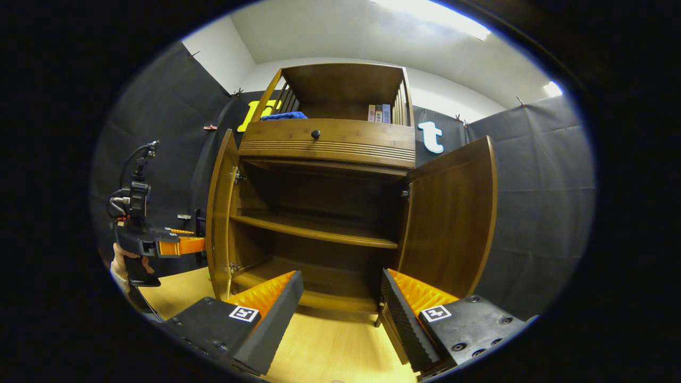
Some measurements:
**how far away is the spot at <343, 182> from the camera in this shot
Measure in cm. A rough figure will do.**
83

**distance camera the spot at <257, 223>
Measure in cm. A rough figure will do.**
46

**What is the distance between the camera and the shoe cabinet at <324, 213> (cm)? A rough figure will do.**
81

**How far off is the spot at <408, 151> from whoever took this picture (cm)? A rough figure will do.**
44

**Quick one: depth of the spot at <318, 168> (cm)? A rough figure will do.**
53

